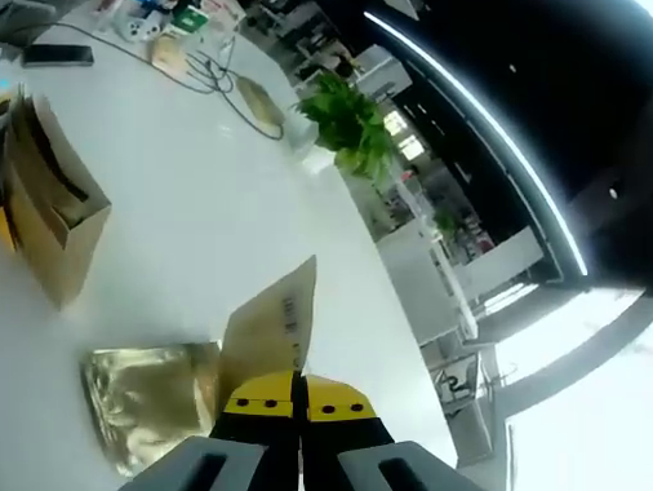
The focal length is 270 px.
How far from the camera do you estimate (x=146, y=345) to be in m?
0.230

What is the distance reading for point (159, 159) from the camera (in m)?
0.368

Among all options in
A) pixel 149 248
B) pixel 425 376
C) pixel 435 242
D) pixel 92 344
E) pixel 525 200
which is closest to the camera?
pixel 92 344

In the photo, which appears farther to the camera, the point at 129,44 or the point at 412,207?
the point at 412,207

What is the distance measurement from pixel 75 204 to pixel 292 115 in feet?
3.707

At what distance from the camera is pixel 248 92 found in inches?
30.35

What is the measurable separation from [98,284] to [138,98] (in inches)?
14.83

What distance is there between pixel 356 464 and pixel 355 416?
0.025m

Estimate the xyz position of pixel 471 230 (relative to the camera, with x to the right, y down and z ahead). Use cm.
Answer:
(313.3, -30.7, 532.9)

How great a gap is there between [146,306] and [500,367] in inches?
123.94

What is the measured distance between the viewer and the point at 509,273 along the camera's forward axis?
4384 mm

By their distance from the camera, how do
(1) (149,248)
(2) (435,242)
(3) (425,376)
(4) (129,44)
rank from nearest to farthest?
(1) (149,248) → (4) (129,44) → (3) (425,376) → (2) (435,242)

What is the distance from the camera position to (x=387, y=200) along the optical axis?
3751 millimetres

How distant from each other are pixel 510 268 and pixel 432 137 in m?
3.187

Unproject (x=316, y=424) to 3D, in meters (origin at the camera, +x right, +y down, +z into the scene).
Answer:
(-0.002, 0.056, 0.073)

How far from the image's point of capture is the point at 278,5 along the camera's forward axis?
4.211 meters

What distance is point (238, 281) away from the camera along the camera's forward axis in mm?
397

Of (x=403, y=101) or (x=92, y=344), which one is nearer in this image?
(x=92, y=344)

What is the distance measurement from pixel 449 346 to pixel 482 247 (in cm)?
377.5

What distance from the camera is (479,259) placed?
183.74 inches

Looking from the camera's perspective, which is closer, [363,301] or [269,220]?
[269,220]

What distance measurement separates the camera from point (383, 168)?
31.90 inches

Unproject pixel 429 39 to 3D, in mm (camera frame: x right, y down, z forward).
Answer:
(1653, -3169, 3150)
